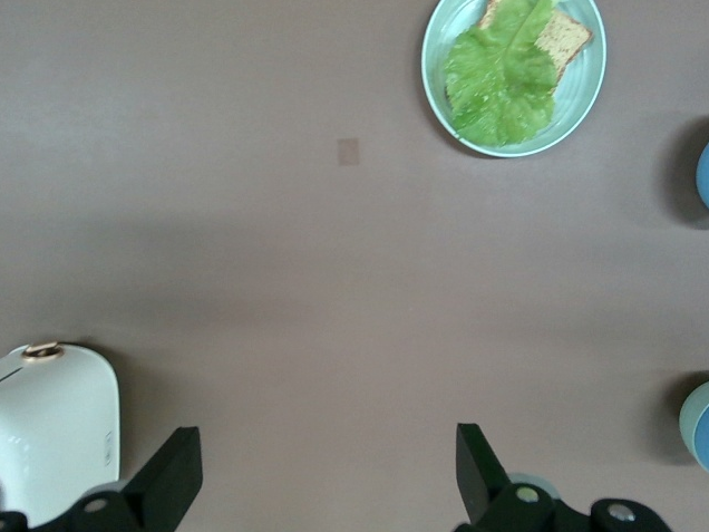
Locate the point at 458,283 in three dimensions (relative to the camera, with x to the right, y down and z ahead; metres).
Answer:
(0.127, 0.022, 0.526)

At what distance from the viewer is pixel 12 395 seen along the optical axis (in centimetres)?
41.1

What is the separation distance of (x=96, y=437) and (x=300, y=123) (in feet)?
1.40

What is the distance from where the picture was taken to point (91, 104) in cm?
47.7

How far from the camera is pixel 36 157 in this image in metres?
0.49

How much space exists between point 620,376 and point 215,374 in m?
0.52

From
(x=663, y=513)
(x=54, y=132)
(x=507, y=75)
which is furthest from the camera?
(x=663, y=513)

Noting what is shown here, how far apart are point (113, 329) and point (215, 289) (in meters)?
0.14

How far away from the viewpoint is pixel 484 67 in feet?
1.46

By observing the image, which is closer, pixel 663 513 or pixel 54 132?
pixel 54 132

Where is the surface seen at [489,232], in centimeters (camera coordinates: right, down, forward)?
(16.2, -4.0, 51.4)

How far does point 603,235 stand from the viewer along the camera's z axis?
51.8 centimetres

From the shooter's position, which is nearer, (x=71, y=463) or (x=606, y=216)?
(x=71, y=463)

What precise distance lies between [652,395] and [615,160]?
0.31 metres

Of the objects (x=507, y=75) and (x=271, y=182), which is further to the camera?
(x=271, y=182)

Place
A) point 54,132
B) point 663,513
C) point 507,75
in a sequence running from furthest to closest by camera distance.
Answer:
point 663,513 → point 54,132 → point 507,75

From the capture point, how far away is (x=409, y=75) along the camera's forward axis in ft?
1.57

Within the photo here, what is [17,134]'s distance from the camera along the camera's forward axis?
482 mm

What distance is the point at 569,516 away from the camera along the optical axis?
10.1 centimetres

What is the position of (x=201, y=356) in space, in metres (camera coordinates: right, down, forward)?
(-0.190, 0.112, 0.536)

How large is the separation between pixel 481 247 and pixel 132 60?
444 millimetres

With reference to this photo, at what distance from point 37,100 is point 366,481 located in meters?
0.60

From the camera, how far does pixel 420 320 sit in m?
0.53
